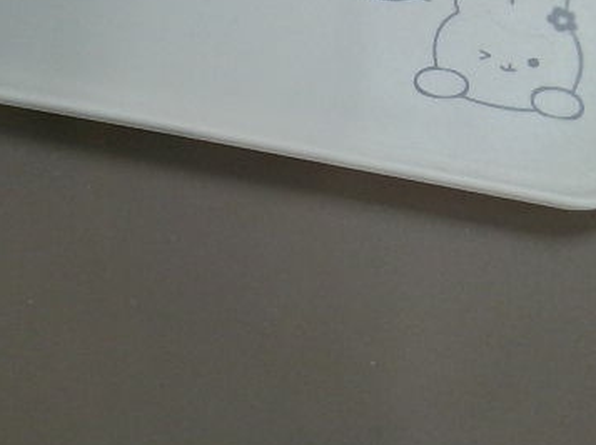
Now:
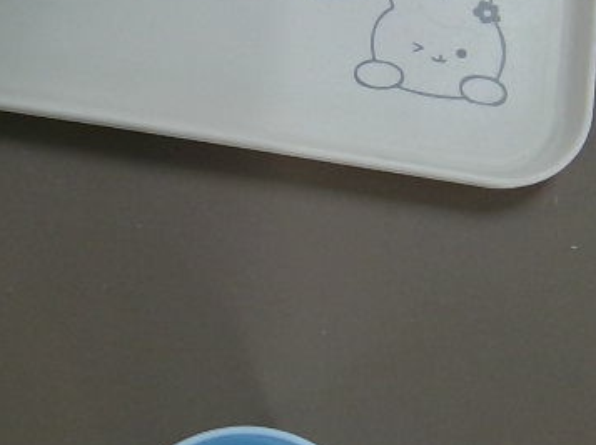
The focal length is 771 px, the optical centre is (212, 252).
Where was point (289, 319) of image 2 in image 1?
[335, 345]
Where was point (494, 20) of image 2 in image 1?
[570, 28]
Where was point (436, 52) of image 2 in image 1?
[505, 60]
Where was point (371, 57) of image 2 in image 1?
[433, 64]
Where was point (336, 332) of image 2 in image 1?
[388, 362]
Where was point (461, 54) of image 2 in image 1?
[533, 63]
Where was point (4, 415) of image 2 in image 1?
[17, 438]
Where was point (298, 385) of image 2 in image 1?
[343, 420]
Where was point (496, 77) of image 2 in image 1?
[572, 89]
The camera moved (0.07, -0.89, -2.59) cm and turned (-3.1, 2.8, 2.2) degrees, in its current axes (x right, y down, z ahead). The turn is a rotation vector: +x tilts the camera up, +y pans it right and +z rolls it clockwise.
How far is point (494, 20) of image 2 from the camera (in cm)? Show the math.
In image 1: (570, 28)
Lens distortion: small
With the camera's turn undone = (570, 28) rotated by (3.1, -2.8, -2.2) degrees = (521, -26)
Disparity in y = -26 - 20 = -46 px
Pixels from centre = -26 - 252 = -278 px
Depth = (focal length * move down - pixels from centre * move ahead) / disparity = (771 * (-0.89) - (-278) * (-2.59)) / (-46) = (-686.19 - 720.02) / (-46) = -1406.21 / (-46) = 30.6 cm
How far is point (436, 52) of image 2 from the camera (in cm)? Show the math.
In image 1: (505, 60)
Lens distortion: small
With the camera's turn undone = (505, 60) rotated by (3.1, -2.8, -2.2) degrees = (458, 8)
Disparity in y = 8 - 52 = -44 px
Pixels from centre = 8 - 252 = -244 px
Depth = (focal length * move down - pixels from centre * move ahead) / disparity = (771 * (-0.89) - (-244) * (-2.59)) / (-44) = (-686.19 - 631.96) / (-44) = -1318.15 / (-44) = 30.0 cm
